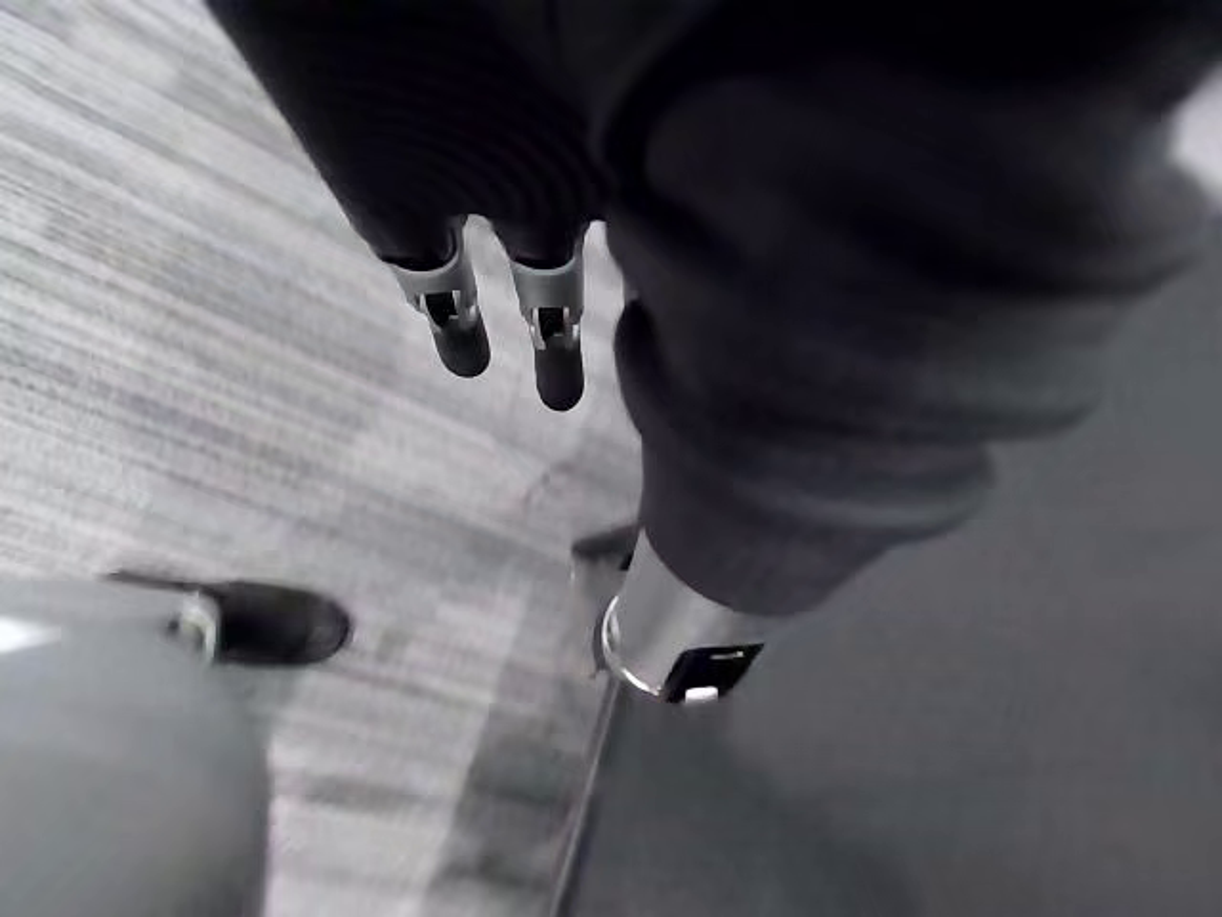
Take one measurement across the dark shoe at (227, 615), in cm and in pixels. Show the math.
True size ≈ 6.4 cm
Endpoints: (223, 661), (231, 581)
Size in pixels = √((231 − 223)² + (661 − 581)²) = 80 px
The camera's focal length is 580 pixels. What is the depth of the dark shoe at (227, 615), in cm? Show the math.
Depth = focal length × true size / size in pixels = 580 × 6.4 / 80 = 46.4 cm
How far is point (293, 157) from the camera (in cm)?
54.9
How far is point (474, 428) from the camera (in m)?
0.595
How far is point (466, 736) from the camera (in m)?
0.559
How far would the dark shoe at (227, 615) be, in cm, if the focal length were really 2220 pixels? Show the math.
Depth = focal length × true size / size in pixels = 2220 × 6.4 / 80 = 177.6 cm
